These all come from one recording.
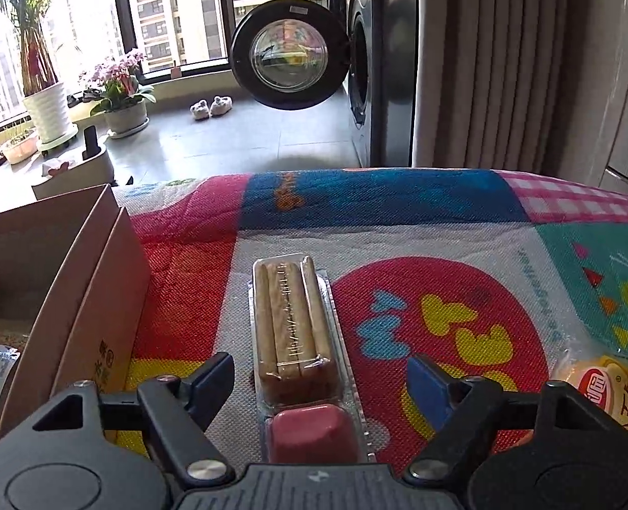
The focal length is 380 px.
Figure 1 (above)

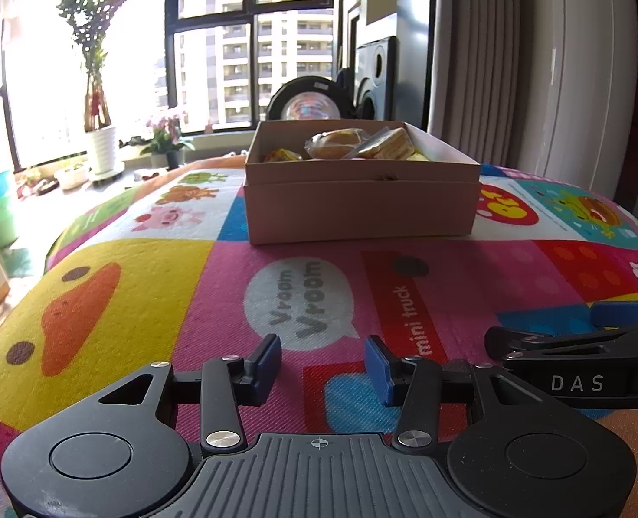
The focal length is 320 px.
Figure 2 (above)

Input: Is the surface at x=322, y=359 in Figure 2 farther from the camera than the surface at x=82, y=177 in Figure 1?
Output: No
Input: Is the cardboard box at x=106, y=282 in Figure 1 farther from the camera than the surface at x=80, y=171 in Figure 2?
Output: No
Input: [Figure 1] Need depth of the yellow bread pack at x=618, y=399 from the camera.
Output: 0.099 m
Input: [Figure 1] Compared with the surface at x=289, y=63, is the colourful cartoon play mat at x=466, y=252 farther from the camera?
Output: No
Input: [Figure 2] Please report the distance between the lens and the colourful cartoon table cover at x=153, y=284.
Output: 0.204 m
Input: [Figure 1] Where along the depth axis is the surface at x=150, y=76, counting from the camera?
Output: 2.138 m
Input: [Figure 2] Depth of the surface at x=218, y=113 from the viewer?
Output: 2.395 m
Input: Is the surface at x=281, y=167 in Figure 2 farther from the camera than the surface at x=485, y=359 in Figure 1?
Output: Yes
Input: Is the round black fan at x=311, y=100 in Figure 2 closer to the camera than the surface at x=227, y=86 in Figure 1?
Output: Yes
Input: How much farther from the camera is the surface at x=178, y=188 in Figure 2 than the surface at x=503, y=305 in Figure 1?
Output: 0.173 m
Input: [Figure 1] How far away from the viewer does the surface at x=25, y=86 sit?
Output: 1.705 m
